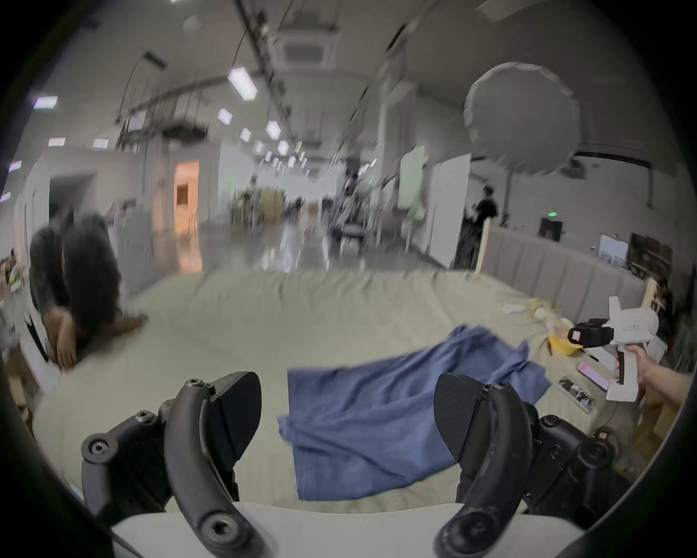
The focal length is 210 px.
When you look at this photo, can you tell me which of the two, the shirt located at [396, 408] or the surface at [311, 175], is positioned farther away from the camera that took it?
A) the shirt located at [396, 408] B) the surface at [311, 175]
B) the surface at [311, 175]
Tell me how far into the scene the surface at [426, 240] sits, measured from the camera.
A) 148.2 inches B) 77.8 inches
A) 148.2 inches
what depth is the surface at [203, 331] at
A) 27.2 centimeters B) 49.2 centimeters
B) 49.2 centimeters
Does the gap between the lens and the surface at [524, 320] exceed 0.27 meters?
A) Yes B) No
A) Yes
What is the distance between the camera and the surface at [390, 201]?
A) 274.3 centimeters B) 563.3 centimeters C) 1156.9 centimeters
B) 563.3 centimeters
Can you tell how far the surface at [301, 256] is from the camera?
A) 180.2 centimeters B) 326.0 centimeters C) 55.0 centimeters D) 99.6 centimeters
B) 326.0 centimeters
